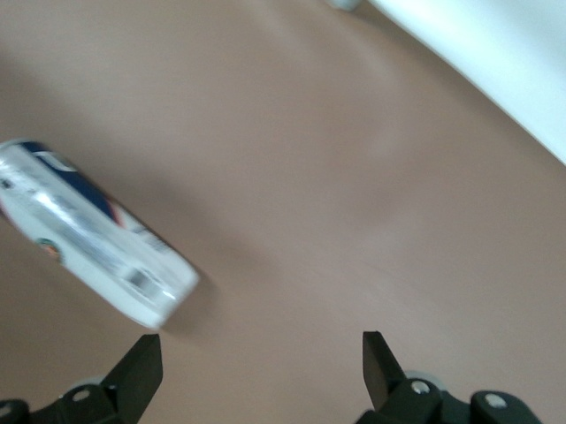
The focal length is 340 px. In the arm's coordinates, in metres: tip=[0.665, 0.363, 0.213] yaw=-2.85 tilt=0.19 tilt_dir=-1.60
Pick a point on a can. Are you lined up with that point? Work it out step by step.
Can: pixel (62, 211)
Where the gripper would land: (261, 280)
Gap right in the image: about -0.177 m
Gap up in the image: about 0.074 m
Image right, in the arm's axes = (cos(yaw), sin(yaw)) = (cos(-2.85), sin(-2.85)) = (-0.958, -0.287)
Image up, in the arm's axes = (-sin(yaw), cos(yaw)) = (0.287, -0.958)
Move = gap right * image right + gap up * image up = -0.177 * (-0.958, -0.287) + 0.074 * (0.287, -0.958) = (0.191, -0.020) m
New position = tip + move = (0.665, 0.363) + (0.191, -0.020) = (0.856, 0.343) m
Distance to move = sqrt(0.191^2 + (-0.020)^2) = 0.192 m
Lined up (within 0.02 m)? 0.192 >= 0.02, so no
